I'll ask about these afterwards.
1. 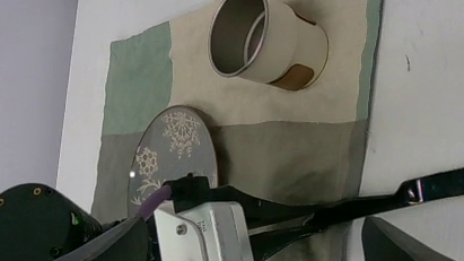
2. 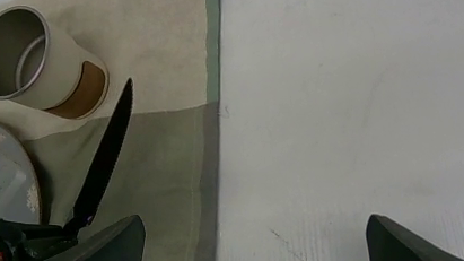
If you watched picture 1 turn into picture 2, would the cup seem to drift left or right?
left

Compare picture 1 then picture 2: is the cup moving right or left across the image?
left

